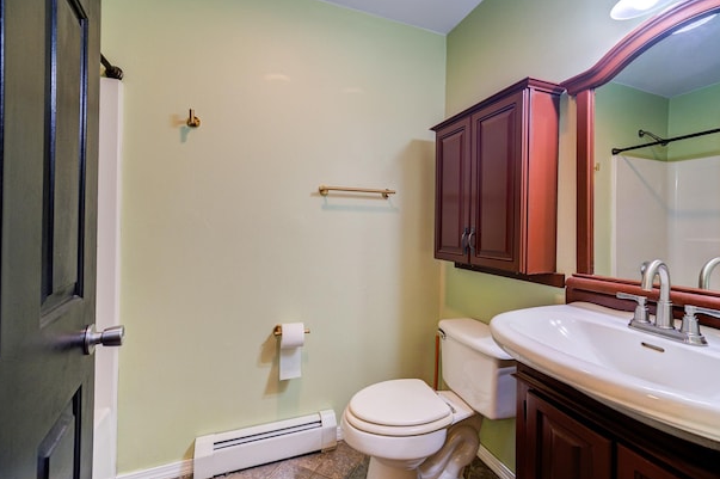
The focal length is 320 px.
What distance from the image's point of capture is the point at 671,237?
1.00 metres

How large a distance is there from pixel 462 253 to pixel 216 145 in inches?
53.3

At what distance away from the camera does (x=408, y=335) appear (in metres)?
2.02

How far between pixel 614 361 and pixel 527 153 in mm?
782

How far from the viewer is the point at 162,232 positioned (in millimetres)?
1570

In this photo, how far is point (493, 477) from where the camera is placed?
5.22 feet

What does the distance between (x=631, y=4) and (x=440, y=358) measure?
6.10 feet

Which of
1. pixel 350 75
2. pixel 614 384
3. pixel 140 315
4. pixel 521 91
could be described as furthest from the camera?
pixel 350 75

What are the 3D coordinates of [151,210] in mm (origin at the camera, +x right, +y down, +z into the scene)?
(-994, -138, 1550)

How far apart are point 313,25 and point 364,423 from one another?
2.00m

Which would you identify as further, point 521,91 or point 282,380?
point 282,380

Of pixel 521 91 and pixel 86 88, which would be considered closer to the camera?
pixel 86 88

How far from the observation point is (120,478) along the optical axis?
60.6 inches

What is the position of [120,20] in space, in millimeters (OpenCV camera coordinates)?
(-1109, -1012, 1492)

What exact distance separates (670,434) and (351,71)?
1943 millimetres

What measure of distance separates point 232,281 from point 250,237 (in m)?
0.24

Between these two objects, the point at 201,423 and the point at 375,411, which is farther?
the point at 201,423

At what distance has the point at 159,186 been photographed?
1.56m

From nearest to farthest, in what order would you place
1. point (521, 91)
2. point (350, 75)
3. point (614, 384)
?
point (614, 384) < point (521, 91) < point (350, 75)

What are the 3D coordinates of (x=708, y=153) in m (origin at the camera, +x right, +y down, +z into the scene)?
(1.03, -0.25, 0.92)

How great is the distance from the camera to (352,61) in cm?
185

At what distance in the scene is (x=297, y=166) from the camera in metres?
1.76

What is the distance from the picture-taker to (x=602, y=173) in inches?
46.3
